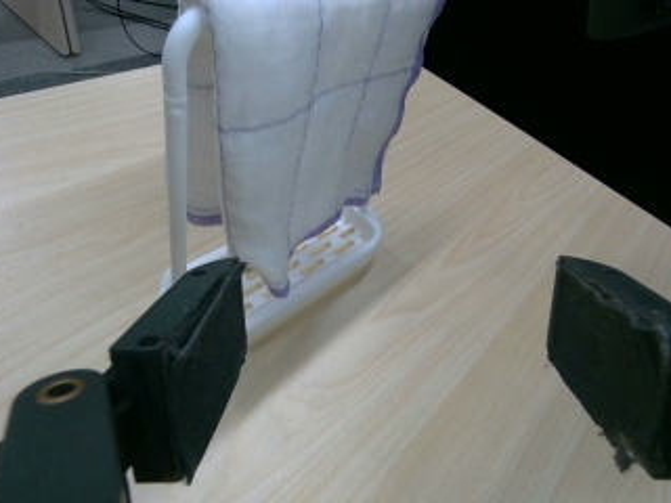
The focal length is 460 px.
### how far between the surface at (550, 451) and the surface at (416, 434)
9.0 centimetres

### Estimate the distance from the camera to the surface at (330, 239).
33.8 centimetres

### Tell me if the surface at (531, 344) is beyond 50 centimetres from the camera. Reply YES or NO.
NO

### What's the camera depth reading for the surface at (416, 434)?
26.7 centimetres

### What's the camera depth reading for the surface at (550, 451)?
27.7 centimetres

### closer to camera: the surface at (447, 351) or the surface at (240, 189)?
the surface at (240, 189)

